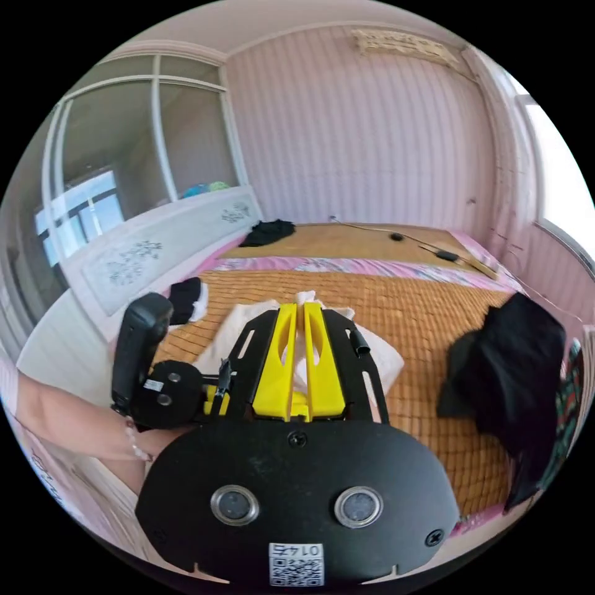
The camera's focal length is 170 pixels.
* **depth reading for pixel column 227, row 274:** 96 cm
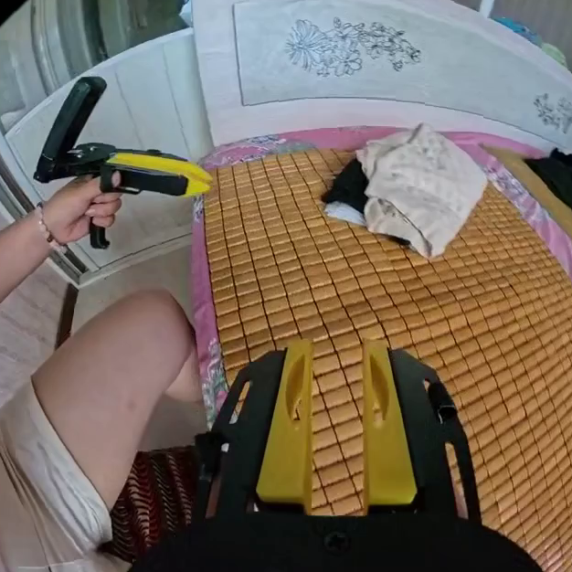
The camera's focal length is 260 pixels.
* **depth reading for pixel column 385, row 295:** 42 cm
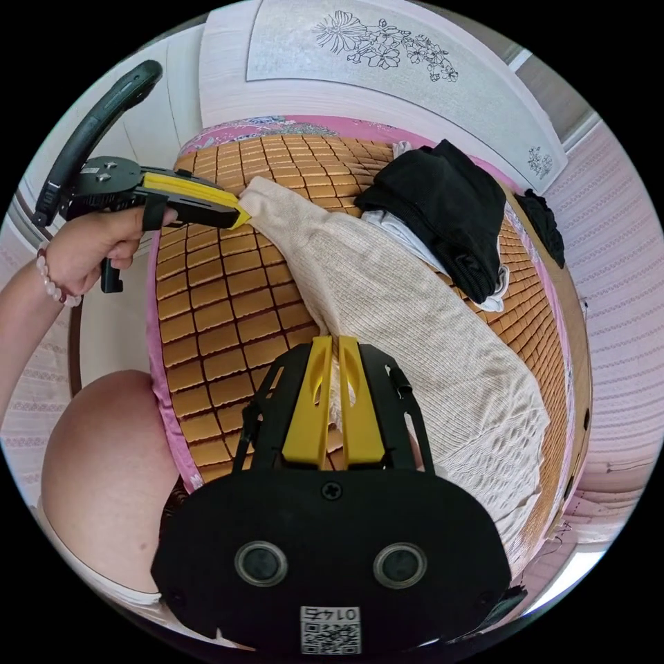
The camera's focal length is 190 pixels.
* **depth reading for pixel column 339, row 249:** 19 cm
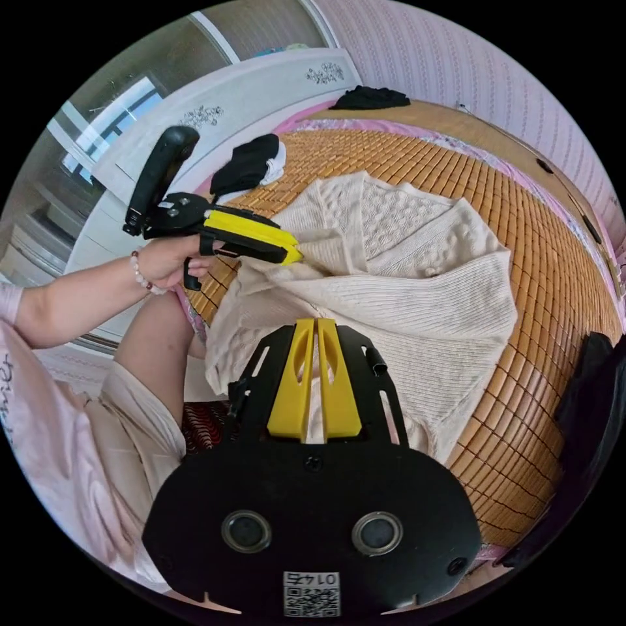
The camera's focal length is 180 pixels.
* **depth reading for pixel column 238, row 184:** 44 cm
